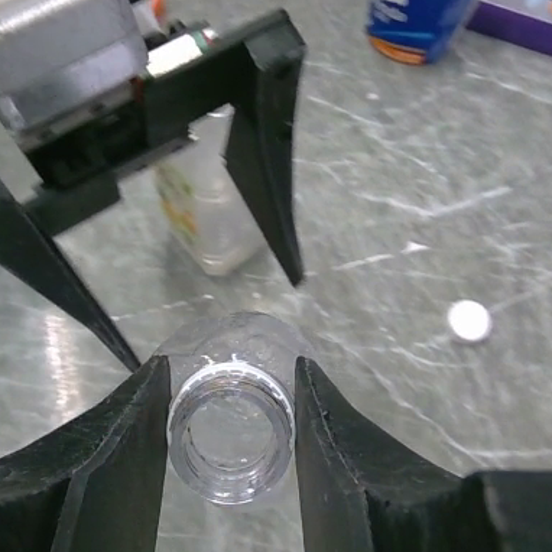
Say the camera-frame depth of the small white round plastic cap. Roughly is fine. Approximately 52 centimetres.
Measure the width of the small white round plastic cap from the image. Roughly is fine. Approximately 4 centimetres.
